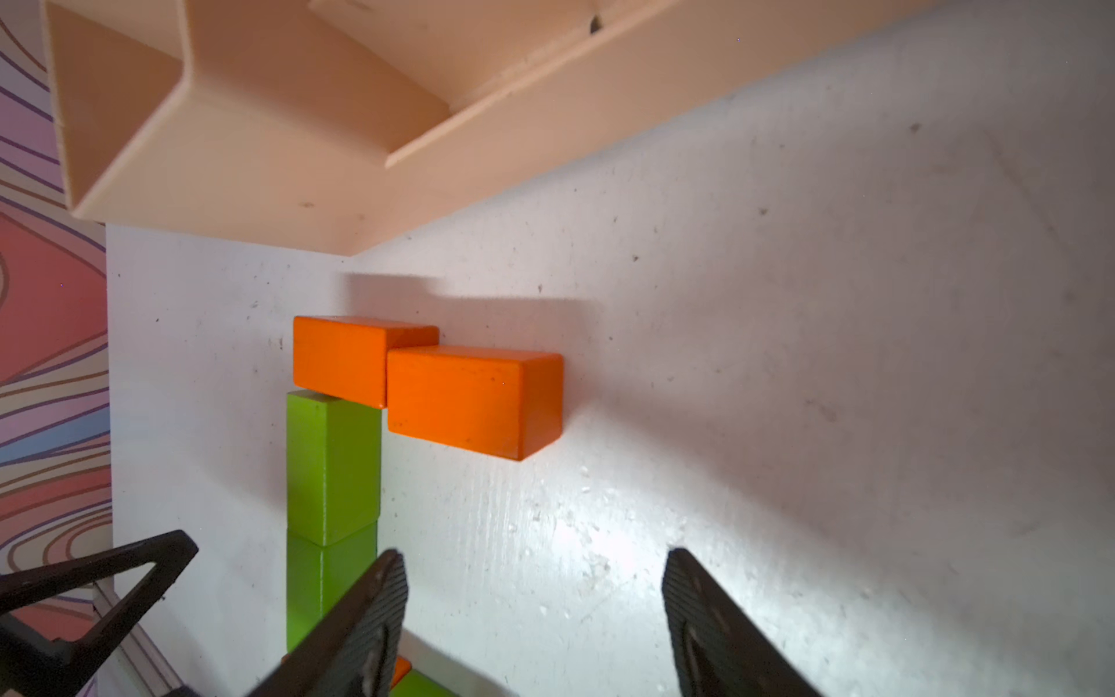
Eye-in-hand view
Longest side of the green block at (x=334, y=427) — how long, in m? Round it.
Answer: 0.06 m
